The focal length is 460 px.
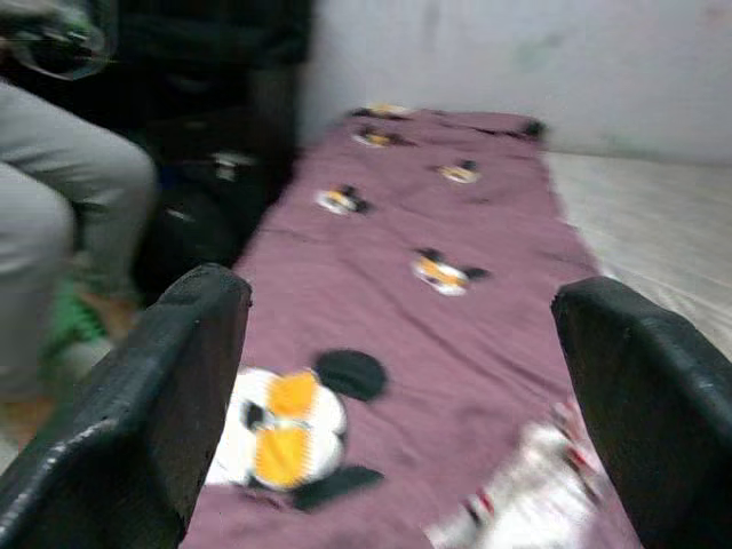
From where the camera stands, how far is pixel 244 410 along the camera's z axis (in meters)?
0.53

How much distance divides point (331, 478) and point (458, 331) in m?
0.28

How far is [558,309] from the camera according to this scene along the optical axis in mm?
103

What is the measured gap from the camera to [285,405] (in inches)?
21.18

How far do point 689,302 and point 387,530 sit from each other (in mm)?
679

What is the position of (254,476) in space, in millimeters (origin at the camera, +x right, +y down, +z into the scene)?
(-110, 206, 461)

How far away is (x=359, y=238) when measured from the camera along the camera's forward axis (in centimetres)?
87.2

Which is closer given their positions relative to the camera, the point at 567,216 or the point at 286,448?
the point at 286,448

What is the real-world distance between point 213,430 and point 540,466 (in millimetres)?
438

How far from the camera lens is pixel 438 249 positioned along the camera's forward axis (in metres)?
0.85

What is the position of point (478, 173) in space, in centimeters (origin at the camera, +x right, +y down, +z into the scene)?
(27.7, -23.4, 114.2)

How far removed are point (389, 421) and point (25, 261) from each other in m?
0.61

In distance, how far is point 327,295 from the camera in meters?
0.72

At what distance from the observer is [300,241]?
86.5 cm

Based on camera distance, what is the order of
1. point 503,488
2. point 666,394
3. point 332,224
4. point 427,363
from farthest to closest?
1. point 332,224
2. point 427,363
3. point 503,488
4. point 666,394

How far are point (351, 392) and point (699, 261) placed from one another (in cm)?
75.6

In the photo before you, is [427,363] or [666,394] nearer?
[666,394]

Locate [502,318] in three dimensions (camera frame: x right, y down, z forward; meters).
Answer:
(0.202, 0.074, 0.688)

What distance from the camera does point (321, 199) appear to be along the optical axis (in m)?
1.01

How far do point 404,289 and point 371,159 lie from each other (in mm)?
553

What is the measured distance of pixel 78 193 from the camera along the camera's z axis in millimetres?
906

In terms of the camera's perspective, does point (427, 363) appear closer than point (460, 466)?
No

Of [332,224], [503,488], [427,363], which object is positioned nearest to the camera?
[503,488]
